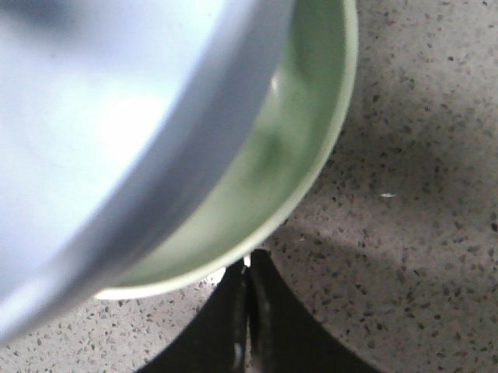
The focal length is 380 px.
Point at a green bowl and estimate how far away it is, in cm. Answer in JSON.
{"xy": [278, 162], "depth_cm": 14.0}
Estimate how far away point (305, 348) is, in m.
0.067
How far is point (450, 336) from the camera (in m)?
0.131
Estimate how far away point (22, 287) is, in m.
0.094
